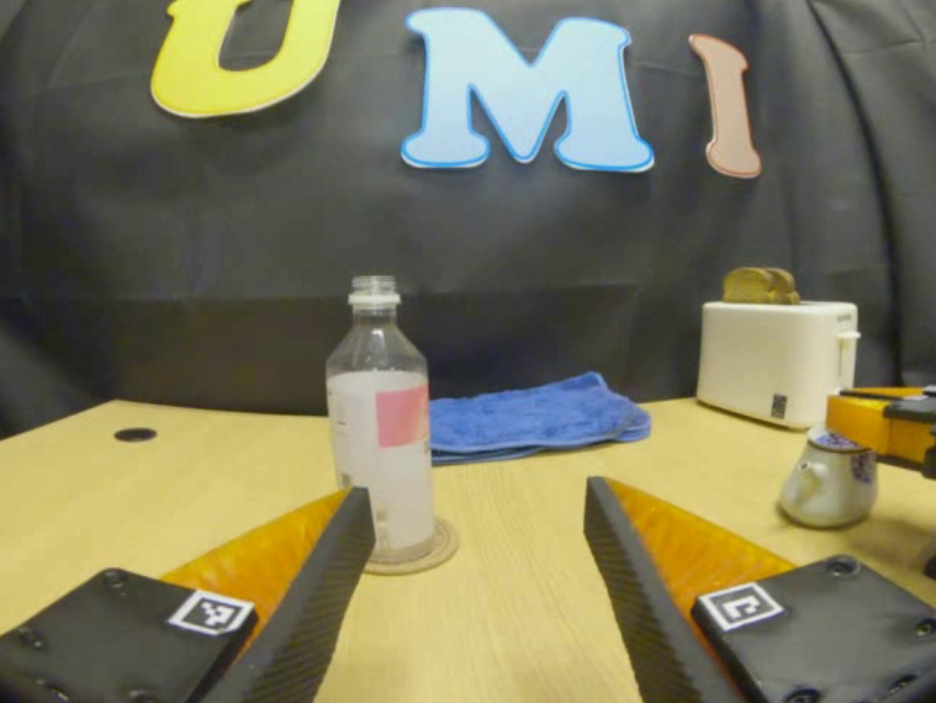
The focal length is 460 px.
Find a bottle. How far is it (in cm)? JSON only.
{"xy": [378, 365], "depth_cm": 26.1}
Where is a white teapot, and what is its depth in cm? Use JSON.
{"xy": [831, 489], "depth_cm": 22.6}
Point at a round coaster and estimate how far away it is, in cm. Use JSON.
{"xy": [442, 547], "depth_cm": 28.6}
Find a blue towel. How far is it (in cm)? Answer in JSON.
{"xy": [572, 413], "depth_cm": 55.6}
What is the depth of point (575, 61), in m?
0.651
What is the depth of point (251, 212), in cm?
59.9
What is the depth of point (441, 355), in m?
0.641
